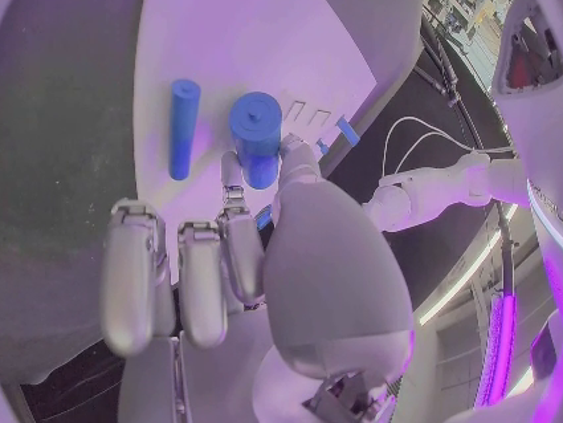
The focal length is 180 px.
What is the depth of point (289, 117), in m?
0.16
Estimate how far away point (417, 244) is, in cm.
82.9
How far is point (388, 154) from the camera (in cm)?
64.7
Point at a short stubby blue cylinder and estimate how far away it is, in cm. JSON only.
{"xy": [184, 109], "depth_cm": 7.4}
